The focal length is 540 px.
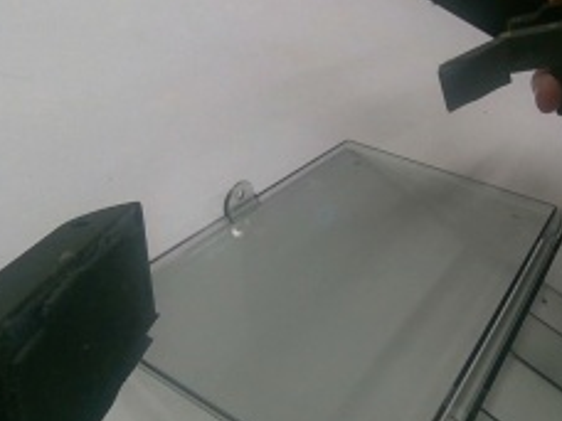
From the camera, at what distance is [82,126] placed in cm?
27.4

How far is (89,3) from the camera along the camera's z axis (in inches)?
14.21

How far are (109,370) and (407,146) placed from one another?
0.283 m

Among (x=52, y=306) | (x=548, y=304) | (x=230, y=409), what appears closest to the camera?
(x=52, y=306)

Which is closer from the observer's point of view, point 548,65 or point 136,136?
point 548,65

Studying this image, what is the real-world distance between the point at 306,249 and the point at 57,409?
181 mm

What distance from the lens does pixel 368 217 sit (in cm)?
27.6

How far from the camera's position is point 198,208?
251 millimetres

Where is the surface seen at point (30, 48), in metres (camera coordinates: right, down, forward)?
(-0.134, -0.088, 0.310)

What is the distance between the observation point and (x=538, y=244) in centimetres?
22.1

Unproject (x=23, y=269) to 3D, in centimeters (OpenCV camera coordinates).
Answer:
(-3.3, 0.8, 7.4)

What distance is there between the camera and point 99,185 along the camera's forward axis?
24.7 cm

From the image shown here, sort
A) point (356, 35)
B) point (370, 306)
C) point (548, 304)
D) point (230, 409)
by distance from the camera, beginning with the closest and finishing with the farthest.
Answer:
point (230, 409) < point (370, 306) < point (548, 304) < point (356, 35)

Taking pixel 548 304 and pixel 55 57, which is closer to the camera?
pixel 548 304

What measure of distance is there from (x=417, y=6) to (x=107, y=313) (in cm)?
52.0

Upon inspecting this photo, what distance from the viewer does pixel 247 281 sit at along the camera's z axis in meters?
0.226

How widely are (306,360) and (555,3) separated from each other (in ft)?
0.694

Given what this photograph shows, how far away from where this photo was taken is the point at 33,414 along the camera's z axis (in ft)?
0.220

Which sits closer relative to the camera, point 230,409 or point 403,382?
point 230,409

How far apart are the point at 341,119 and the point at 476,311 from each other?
0.152 m

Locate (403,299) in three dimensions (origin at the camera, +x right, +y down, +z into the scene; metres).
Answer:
(0.056, 0.041, 0.239)

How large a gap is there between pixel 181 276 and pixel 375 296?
0.084 m

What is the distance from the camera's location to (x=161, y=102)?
0.998 ft
